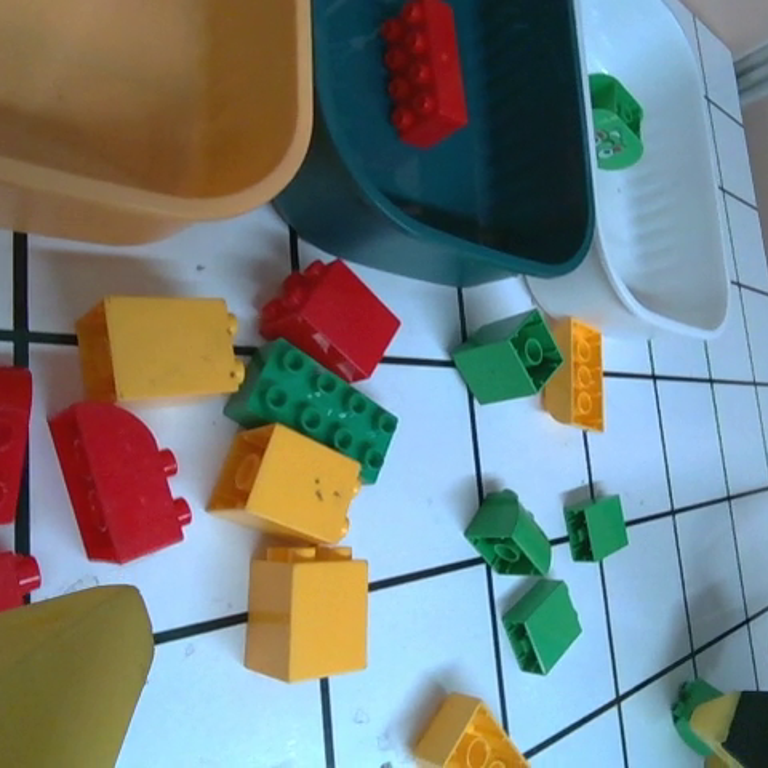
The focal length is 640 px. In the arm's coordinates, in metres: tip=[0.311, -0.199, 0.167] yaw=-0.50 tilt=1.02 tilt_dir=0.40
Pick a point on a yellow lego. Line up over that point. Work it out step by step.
Yellow lego: at (146, 348)
Where the gripper would land: (109, 587)
Error right in the image ≈ -0.009 m, ignoring height (the point only appears right of the landing spot because of the viewpoint)
Error up in the image ≈ 0.070 m
Image right, in the arm's axes = (cos(yaw), sin(yaw)) = (cos(-0.50), sin(-0.50)) = (0.878, -0.479)
Image up, in the arm's axes = (-sin(yaw), cos(yaw)) = (0.479, 0.878)
Move = error right * image right + error up * image up = -0.009 * (0.878, -0.479) + 0.070 * (0.479, 0.878) = (0.026, 0.066) m
Goal = tip + move = (0.311, -0.199) + (0.026, 0.066) = (0.337, -0.133) m
Distance to move = sqrt(0.026^2 + 0.066^2) = 0.071 m
Already lined up (within 0.02 m)? 0.071 >= 0.02, so no
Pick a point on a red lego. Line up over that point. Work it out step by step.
Red lego: at (114, 464)
Where the gripper would land: (109, 587)
Error right in the image ≈ -0.012 m
Error up in the image ≈ 0.034 m
Image right, in the arm's axes = (cos(yaw), sin(yaw)) = (cos(-0.50), sin(-0.50)) = (0.878, -0.479)
Image up, in the arm's axes = (-sin(yaw), cos(yaw)) = (0.479, 0.878)
Move = error right * image right + error up * image up = -0.012 * (0.878, -0.479) + 0.034 * (0.479, 0.878) = (0.006, 0.036) m
Goal = tip + move = (0.311, -0.199) + (0.006, 0.036) = (0.317, -0.163) m
Distance to move = sqrt(0.006^2 + 0.036^2) = 0.036 m
Already lined up (within 0.02 m)? 0.036 >= 0.02, so no
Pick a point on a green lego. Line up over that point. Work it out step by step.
Green lego: at (541, 623)
Where the gripper would land: (109, 587)
Error right in the image ≈ 0.202 m
Error up in the image ≈ -0.021 m
Image right, in the arm's axes = (cos(yaw), sin(yaw)) = (cos(-0.50), sin(-0.50)) = (0.878, -0.479)
Image up, in the arm's axes = (-sin(yaw), cos(yaw)) = (0.479, 0.878)
Move = error right * image right + error up * image up = 0.202 * (0.878, -0.479) + (-0.021) * (0.479, 0.878) = (0.167, -0.115) m
Goal = tip + move = (0.311, -0.199) + (0.167, -0.115) = (0.478, -0.314) m
Distance to move = sqrt(0.167^2 + (-0.115)^2) = 0.203 m
Already lined up (within 0.02 m)? 0.203 >= 0.02, so no
